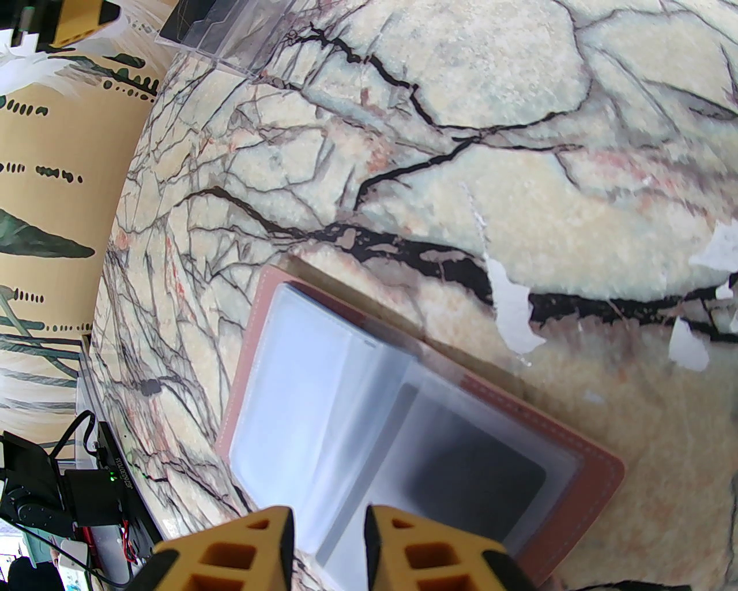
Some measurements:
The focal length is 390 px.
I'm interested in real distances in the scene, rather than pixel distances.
As the crow flies, the spot at pixel x=624, y=361 to the spot at pixel x=170, y=70 is 53 cm.
From the look of it, the spot at pixel x=65, y=135 is 41 cm from the camera.
Straight-line distance, the spot at pixel x=11, y=250 to the spot at pixel x=65, y=135: 18 cm.
Between the spot at pixel x=266, y=120 and the spot at pixel x=11, y=250, the object deeper in the scene is the spot at pixel x=11, y=250.
Weighing the spot at pixel x=305, y=531 against the spot at pixel x=624, y=361 for camera distance, the nearer is the spot at pixel x=624, y=361.
The direct distance between the spot at pixel x=305, y=531 and the spot at pixel x=266, y=120 works out to 21 cm.
Measured from the camera, the closer of the spot at pixel x=170, y=70 and the spot at pixel x=655, y=346 is the spot at pixel x=655, y=346.
